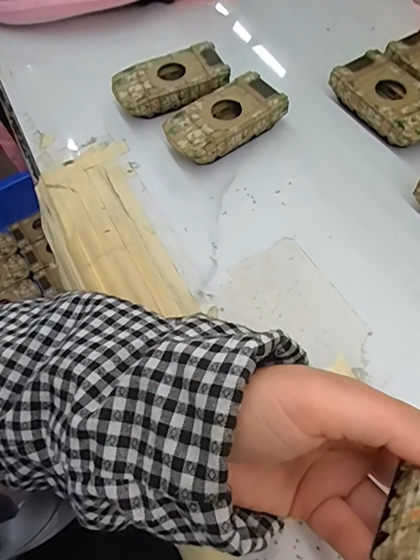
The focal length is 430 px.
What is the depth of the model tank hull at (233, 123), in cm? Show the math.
Edge pixels: (174, 149), (276, 90)
Physical size ≈ 9.7 cm
Apparent size = √((276 - 174)² + (149 - 90)²) = 118 px
Distance = focal length × physical size / apparent size = 430 × 9.7 / 118 = 35.3 cm
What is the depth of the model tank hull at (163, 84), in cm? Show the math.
Edge pixels: (117, 101), (227, 64)
Physical size ≈ 10.2 cm
Apparent size = √((227 - 117)² + (101 - 64)²) = 116 px
Distance = focal length × physical size / apparent size = 430 × 10.2 / 116 = 37.8 cm
